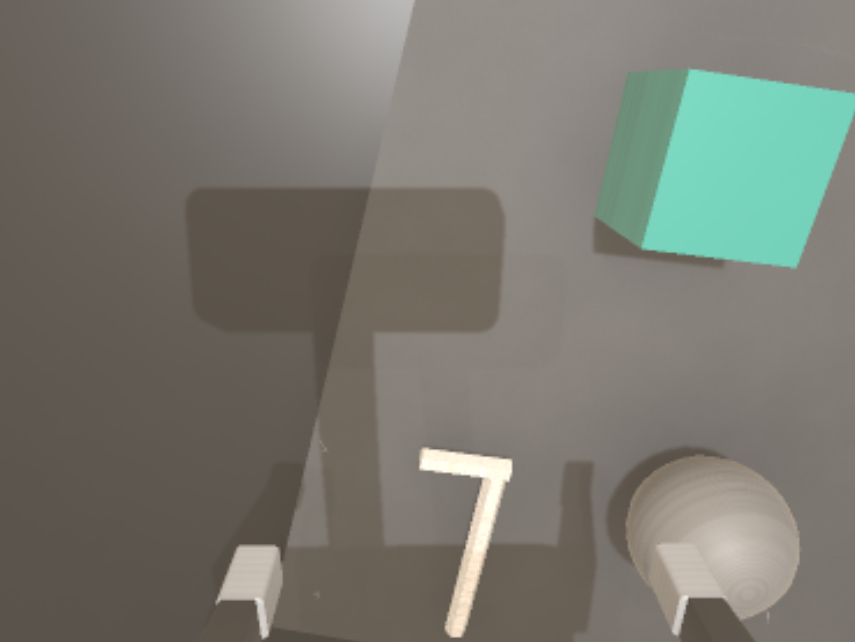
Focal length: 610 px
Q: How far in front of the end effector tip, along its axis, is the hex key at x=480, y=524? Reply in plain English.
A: About 70 millimetres.
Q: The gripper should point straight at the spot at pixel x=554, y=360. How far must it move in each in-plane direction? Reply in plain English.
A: Adjust 35 millimetres right and 13 millimetres up.
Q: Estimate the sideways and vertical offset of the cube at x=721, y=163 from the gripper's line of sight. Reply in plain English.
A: Needs 61 millimetres right and 84 millimetres up to point at the cube at x=721, y=163.
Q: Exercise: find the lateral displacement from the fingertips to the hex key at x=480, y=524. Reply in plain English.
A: It comes to 11 millimetres right.
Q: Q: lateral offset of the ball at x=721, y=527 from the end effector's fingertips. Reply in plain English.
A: 80 millimetres right.
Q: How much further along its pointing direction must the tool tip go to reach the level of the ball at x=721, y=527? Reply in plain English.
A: Approximately 36 millimetres.
